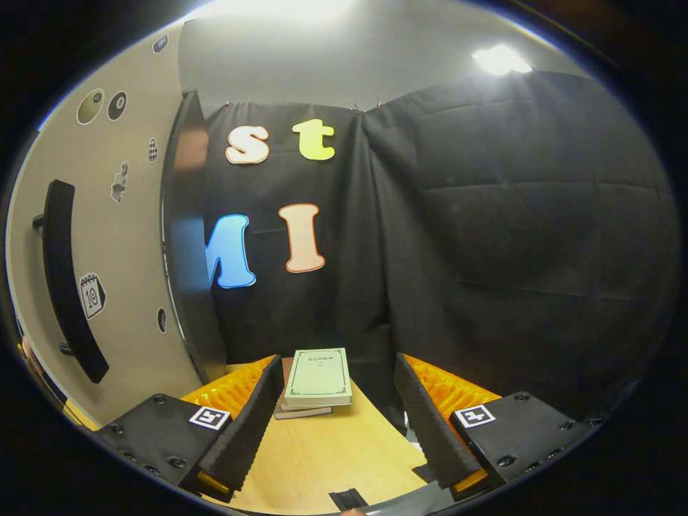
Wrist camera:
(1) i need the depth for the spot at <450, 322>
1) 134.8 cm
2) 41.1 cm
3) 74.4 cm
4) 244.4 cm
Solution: 3
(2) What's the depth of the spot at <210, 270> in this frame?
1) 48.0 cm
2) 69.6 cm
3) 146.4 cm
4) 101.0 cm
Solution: 2
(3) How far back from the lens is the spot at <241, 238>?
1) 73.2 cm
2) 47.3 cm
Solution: 1
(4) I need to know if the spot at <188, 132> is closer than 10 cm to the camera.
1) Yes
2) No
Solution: 2
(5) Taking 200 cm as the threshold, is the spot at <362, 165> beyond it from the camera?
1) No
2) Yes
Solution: 1
